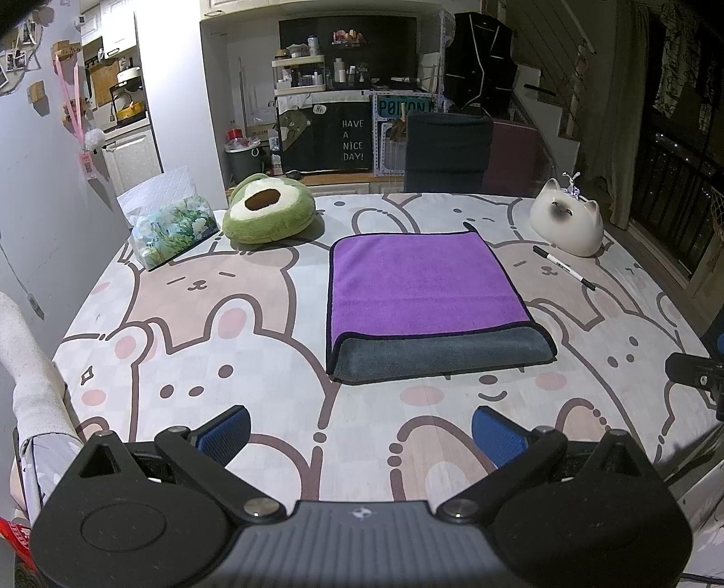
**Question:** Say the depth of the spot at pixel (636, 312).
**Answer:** 46 centimetres

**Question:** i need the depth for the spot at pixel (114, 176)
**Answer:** 177 centimetres

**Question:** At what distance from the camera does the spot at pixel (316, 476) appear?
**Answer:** 30 centimetres

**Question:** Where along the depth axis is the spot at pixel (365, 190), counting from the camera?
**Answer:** 214 centimetres

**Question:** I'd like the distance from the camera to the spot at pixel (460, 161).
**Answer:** 125 centimetres

